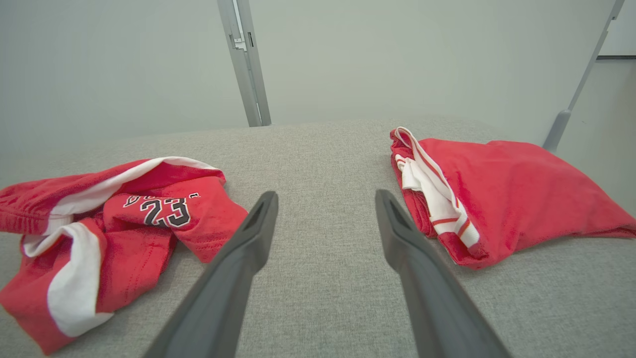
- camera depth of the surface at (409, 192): 10.0 inches
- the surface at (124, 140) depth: 17.8 inches
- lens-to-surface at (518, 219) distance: 7.8 inches
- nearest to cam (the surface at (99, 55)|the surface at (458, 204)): The surface at (458, 204)
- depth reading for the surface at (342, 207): 9.8 inches
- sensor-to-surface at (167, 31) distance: 24.6 inches
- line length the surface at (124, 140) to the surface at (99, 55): 16.3 inches
